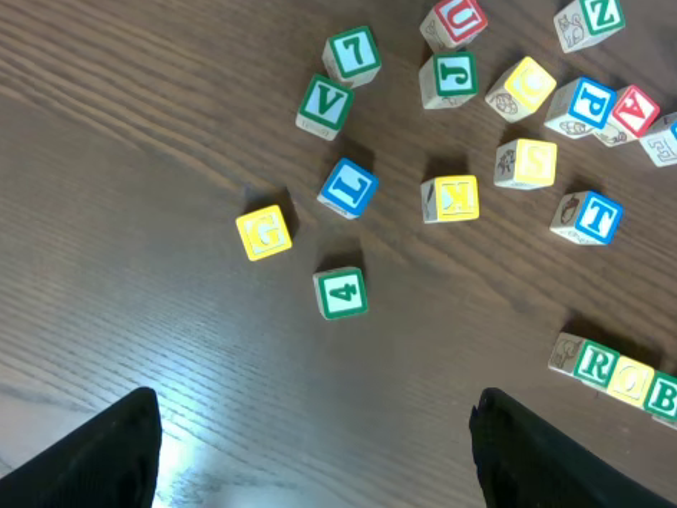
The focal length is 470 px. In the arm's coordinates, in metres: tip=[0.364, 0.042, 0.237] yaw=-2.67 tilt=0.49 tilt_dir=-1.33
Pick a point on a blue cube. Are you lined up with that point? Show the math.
Blue cube: pixel (349, 187)
Going straight down, the gripper lands at: (270, 302)
Error right in the image ≈ 0.051 m
Error up in the image ≈ 0.080 m
Image right, in the arm's axes = (cos(yaw), sin(yaw)) = (cos(-2.67), sin(-2.67)) = (-0.891, -0.454)
Image up, in the arm's axes = (-sin(yaw), cos(yaw)) = (0.454, -0.891)
Move = error right × image right + error up × image up = 0.051 × (-0.891, -0.454) + 0.080 × (0.454, -0.891) = (-0.009, -0.094) m
Goal = tip + move = (0.364, 0.042) + (-0.009, -0.094) = (0.355, -0.052) m
Length of the move = √((-0.009)² + (-0.094)²) = 0.094 m
Lined up (within 0.02 m)? 0.094 ≥ 0.02, so no
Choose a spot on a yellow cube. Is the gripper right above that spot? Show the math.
Yellow cube: pixel (263, 234)
Going straight down, the gripper lands at: (270, 302)
Error right in the image ≈ -0.006 m
Error up in the image ≈ 0.047 m
Image right, in the arm's axes = (cos(yaw), sin(yaw)) = (cos(-2.67), sin(-2.67)) = (-0.891, -0.454)
Image up, in the arm's axes = (-sin(yaw), cos(yaw)) = (0.454, -0.891)
Move = error right × image right + error up × image up = -0.006 × (-0.891, -0.454) + 0.047 × (0.454, -0.891) = (0.027, -0.039) m
Goal = tip + move = (0.364, 0.042) + (0.027, -0.039) = (0.391, 0.003) m
Length of the move = √(0.027² + (-0.039)²) = 0.047 m
Lined up (within 0.02 m)? 0.047 ≥ 0.02, so no
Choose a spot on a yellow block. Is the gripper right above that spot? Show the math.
Yellow block: pixel (633, 376)
Going straight down, the gripper lands at: (270, 302)
Error right in the image ≈ 0.262 m
Error up in the image ≈ -0.053 m
Image right, in the arm's axes = (cos(yaw), sin(yaw)) = (cos(-2.67), sin(-2.67)) = (-0.891, -0.454)
Image up, in the arm's axes = (-sin(yaw), cos(yaw)) = (0.454, -0.891)
Move = error right × image right + error up × image up = 0.262 × (-0.891, -0.454) + (-0.053) × (0.454, -0.891) = (-0.258, -0.072) m
Goal = tip + move = (0.364, 0.042) + (-0.258, -0.072) = (0.106, -0.030) m
Length of the move = √((-0.258)² + (-0.072)²) = 0.268 m
Lined up (within 0.02 m)? 0.268 ≥ 0.02, so no
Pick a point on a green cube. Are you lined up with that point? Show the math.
Green cube: pixel (340, 290)
Going straight down, the gripper lands at: (270, 302)
Error right in the image ≈ 0.046 m
Error up in the image ≈ 0.010 m
Image right, in the arm's axes = (cos(yaw), sin(yaw)) = (cos(-2.67), sin(-2.67)) = (-0.891, -0.454)
Image up, in the arm's axes = (-sin(yaw), cos(yaw)) = (0.454, -0.891)
Move = error right × image right + error up × image up = 0.046 × (-0.891, -0.454) + 0.010 × (0.454, -0.891) = (-0.036, -0.030) m
Goal = tip + move = (0.364, 0.042) + (-0.036, -0.030) = (0.328, 0.012) m
Length of the move = √((-0.036)² + (-0.030)²) = 0.047 m
Lined up (within 0.02 m)? 0.047 ≥ 0.02, so no
